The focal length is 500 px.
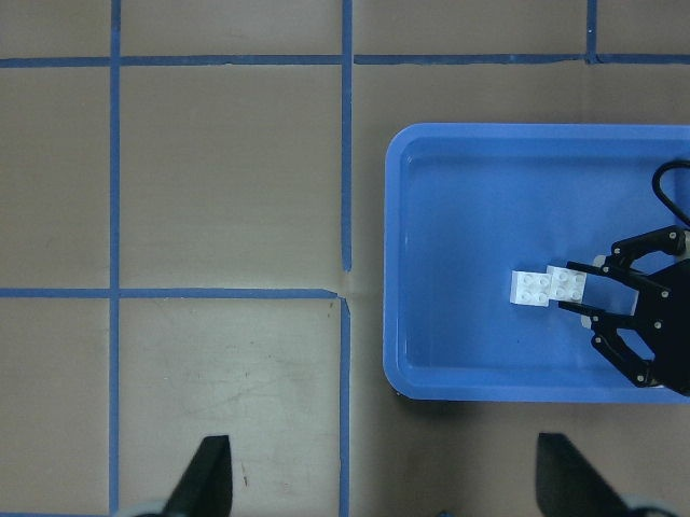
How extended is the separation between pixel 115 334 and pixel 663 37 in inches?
25.00

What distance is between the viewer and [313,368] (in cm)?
51.3

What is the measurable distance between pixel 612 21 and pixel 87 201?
56.7 cm

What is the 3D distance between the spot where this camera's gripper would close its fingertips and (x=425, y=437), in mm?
376

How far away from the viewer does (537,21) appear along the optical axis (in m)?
0.504

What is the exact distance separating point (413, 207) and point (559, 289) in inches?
6.37

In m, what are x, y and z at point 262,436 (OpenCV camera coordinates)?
(-0.088, 0.182, 0.515)

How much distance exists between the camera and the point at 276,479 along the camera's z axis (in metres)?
0.515

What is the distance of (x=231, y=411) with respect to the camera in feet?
1.692

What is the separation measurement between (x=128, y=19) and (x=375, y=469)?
52.8 cm

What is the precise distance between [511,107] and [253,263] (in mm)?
306

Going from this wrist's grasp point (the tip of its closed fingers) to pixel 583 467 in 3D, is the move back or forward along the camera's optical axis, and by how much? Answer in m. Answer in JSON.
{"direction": "back", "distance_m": 0.038}

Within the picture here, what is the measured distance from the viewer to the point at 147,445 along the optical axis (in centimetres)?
51.9

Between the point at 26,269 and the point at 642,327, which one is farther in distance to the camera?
the point at 26,269

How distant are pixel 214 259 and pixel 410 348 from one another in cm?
22.1

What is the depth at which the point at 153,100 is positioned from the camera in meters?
0.516

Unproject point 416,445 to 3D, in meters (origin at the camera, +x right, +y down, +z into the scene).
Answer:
(0.070, 0.189, 0.510)

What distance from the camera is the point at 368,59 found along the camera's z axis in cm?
51.0

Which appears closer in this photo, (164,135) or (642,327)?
(642,327)

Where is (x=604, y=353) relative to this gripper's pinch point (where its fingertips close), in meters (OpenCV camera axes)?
(0.212, 0.024, 0.278)

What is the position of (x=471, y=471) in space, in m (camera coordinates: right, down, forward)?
(0.126, 0.215, 0.508)

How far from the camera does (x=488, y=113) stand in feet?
1.660

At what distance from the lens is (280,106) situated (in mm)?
512

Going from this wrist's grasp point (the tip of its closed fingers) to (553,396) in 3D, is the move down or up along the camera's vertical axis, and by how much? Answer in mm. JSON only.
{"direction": "down", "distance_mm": 72}

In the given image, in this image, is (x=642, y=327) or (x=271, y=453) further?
(x=271, y=453)
